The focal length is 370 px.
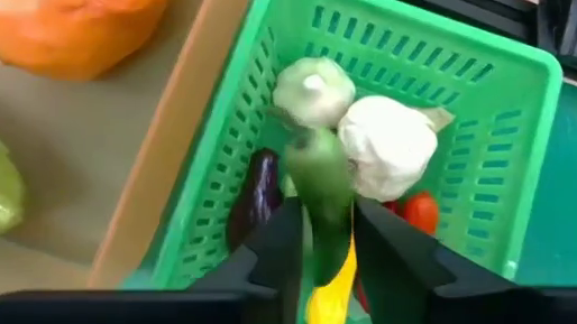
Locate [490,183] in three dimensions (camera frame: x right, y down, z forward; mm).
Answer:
(80, 8, 143)

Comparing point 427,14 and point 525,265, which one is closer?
point 427,14

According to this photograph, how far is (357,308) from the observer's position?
0.169m

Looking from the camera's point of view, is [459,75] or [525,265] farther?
[525,265]

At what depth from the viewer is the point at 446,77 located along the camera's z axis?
0.153m

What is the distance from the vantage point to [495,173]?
14.1 cm

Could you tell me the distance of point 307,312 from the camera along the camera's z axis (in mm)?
160

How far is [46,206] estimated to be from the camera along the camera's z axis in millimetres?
174

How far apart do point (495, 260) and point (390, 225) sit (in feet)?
0.219

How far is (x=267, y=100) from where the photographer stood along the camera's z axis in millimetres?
167

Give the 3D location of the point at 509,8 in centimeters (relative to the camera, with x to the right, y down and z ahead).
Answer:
(10.8, -7.5, 17.2)

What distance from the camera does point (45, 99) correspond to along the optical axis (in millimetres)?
178

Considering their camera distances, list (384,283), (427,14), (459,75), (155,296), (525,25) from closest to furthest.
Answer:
(155,296) → (384,283) → (427,14) → (459,75) → (525,25)

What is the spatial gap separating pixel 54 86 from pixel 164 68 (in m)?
0.053

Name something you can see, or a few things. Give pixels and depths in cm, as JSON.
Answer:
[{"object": "bright green bin", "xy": [437, 67], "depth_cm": 15.0}]

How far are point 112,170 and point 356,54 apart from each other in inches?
4.94

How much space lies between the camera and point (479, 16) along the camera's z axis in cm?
17.1

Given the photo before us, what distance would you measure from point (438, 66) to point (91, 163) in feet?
0.536
